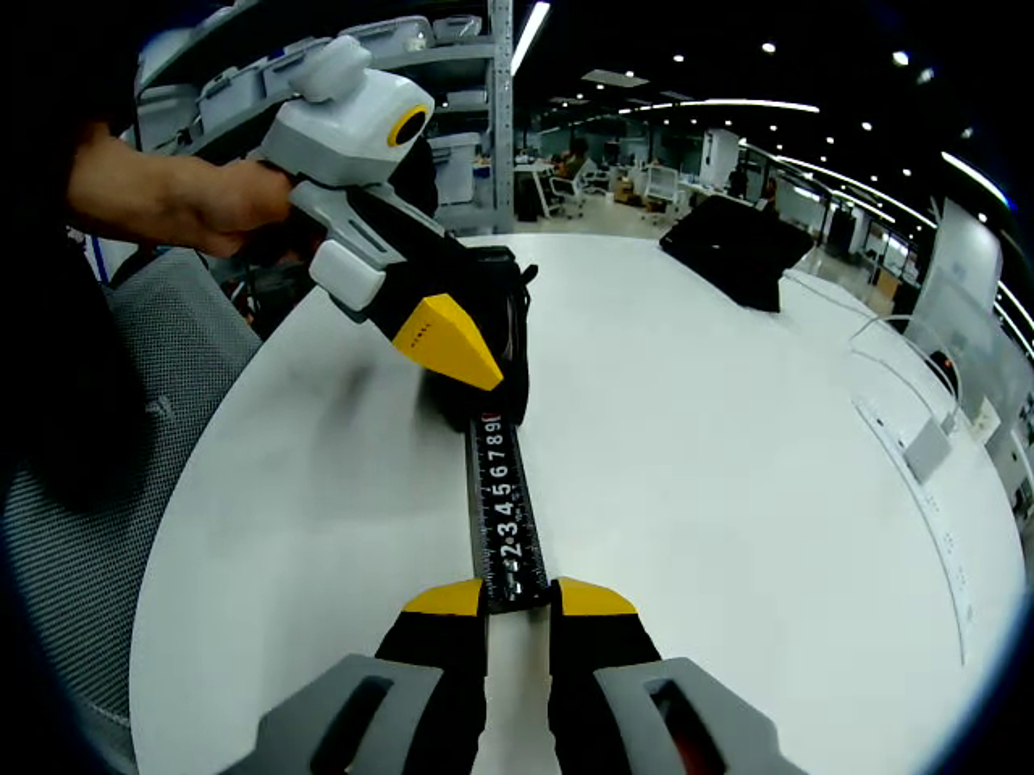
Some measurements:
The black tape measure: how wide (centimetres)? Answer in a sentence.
The black tape measure has a width of 2.3 centimetres.
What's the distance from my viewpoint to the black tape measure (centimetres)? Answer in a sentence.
The black tape measure lies at roughly 12.4 centimetres from the camera.
